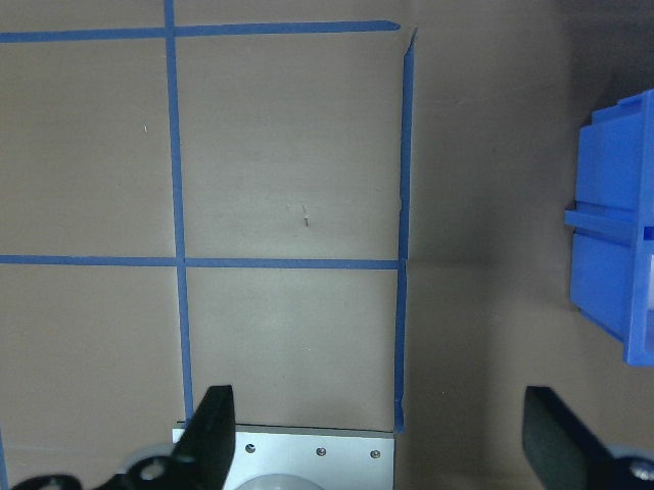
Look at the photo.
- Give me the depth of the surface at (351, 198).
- 493 mm
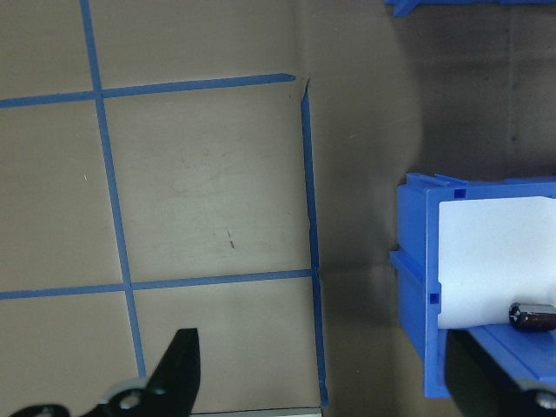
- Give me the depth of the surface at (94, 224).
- 502 mm
